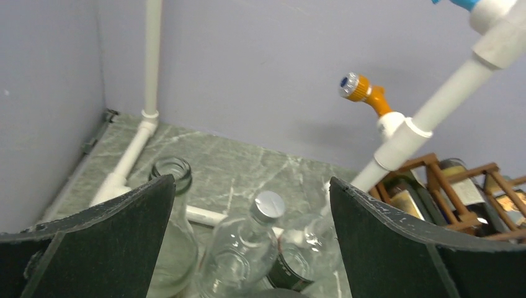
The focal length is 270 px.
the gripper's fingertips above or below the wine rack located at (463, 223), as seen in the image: above
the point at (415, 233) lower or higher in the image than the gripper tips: lower
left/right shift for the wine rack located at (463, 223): 29 cm right
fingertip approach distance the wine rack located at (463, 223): 8 cm
